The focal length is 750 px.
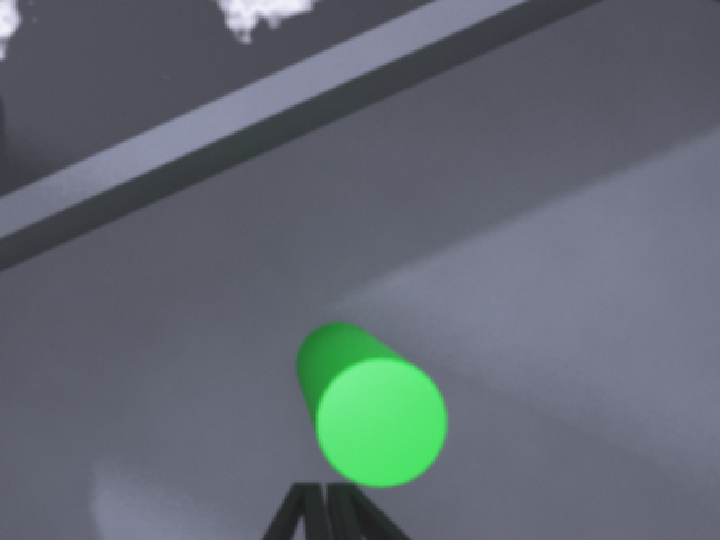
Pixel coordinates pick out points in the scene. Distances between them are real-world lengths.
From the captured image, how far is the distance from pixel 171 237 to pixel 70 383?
0.05 meters

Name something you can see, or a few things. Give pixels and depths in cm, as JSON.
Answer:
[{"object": "cylinder", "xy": [368, 406], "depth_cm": 13.9}, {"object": "bin", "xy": [521, 231], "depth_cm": 21.9}]

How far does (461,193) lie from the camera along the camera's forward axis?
0.712 feet

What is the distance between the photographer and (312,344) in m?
0.19

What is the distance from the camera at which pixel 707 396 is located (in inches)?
8.98

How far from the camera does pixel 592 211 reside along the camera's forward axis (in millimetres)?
222

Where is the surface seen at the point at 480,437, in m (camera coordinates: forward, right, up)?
(0.219, 0.034, -0.048)

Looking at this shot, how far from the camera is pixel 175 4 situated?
208mm

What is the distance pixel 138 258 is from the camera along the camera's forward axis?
0.671 feet

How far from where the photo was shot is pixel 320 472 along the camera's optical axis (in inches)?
8.39

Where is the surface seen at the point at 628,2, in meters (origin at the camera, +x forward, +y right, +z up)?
(0.222, 0.073, 0.074)

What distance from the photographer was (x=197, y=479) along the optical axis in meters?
0.21
